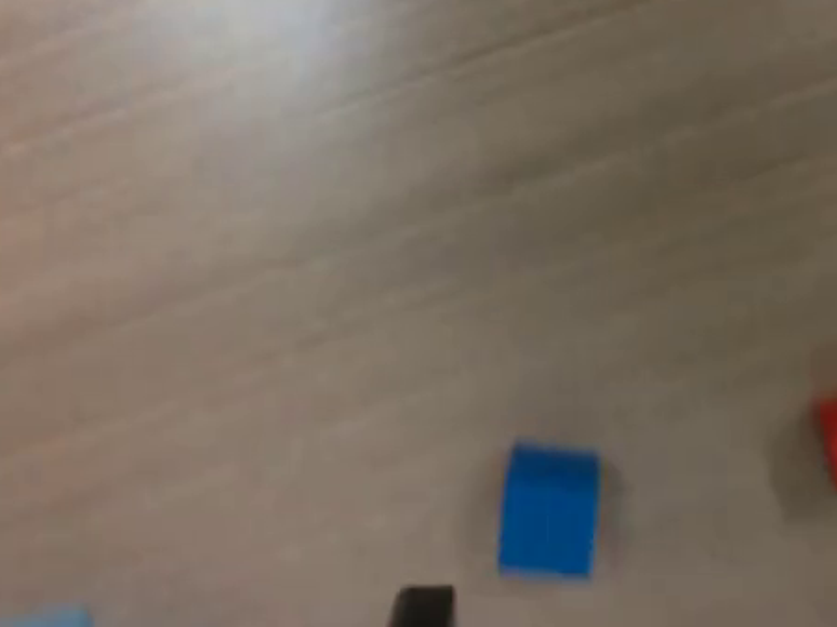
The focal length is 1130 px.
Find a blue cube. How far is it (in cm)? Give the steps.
Location: (551, 490)
Opposite edges: (544, 574), (555, 450)
Span in pixels = √((555 - 544)² + (574 - 450)²) = 124 px
Real span ≈ 3.6 cm
Depth = focal length · real span / span in pixels = 1130 · 3.6 / 124 = 32.8 cm
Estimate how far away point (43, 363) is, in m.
0.33
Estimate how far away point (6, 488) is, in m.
0.34
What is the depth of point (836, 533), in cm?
33.1
